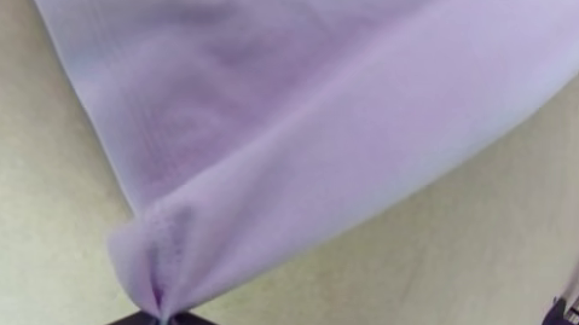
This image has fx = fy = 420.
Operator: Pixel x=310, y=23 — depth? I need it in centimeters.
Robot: About 15.0 cm from the camera.
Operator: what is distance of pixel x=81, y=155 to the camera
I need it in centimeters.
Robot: 11.7 cm.
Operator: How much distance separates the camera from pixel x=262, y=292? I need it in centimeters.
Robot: The depth is 15.6 cm.
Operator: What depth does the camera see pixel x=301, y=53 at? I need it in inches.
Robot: Its depth is about 5.9 in.
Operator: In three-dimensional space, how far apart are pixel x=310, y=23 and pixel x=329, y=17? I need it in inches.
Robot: 0.4 in or so.
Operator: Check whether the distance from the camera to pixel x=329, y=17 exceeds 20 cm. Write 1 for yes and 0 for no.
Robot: 0
